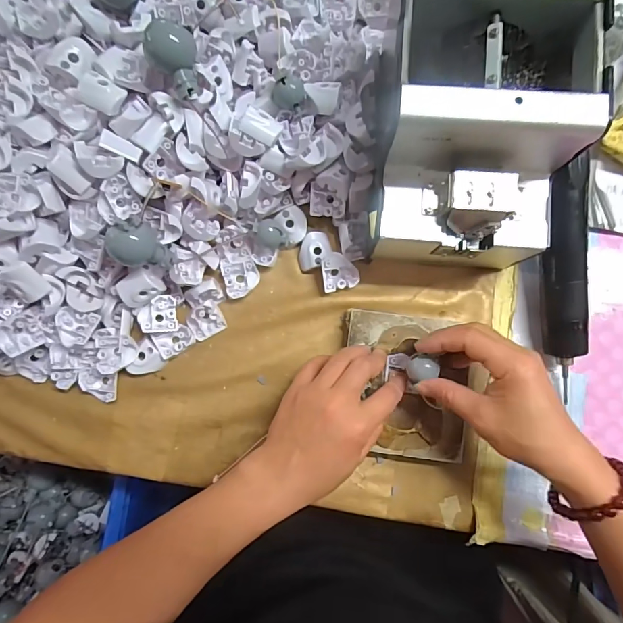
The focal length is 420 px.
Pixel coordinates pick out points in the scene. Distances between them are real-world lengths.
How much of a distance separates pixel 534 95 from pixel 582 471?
0.752 ft

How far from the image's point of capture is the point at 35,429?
15.09 inches

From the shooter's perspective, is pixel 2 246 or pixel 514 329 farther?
pixel 514 329

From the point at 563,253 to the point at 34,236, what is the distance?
1.388 feet

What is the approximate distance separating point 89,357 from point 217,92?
25.5 centimetres

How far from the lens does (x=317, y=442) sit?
284mm

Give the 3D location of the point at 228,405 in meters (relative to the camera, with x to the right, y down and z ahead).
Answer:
(-0.074, 0.083, 0.376)

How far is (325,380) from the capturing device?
0.999 ft

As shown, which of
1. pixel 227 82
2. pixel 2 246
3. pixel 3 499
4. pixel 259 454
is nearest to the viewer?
pixel 259 454

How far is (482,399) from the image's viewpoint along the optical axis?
11.15 inches

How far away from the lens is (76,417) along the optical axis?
1.255 ft

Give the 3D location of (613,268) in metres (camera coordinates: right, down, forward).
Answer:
(0.274, -0.039, 0.383)

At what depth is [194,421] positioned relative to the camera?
1.231ft

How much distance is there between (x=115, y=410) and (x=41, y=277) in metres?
0.130

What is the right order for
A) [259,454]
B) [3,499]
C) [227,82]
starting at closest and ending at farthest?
[259,454] < [227,82] < [3,499]

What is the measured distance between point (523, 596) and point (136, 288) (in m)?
0.641

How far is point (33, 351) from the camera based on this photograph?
1.243 ft

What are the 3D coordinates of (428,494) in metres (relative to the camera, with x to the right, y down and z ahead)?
(0.101, 0.157, 0.362)

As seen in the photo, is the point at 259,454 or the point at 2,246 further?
the point at 2,246

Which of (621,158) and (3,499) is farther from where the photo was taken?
(3,499)

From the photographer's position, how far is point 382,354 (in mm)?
342

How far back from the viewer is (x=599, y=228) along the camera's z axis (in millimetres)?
386

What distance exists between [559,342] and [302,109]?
0.953 feet
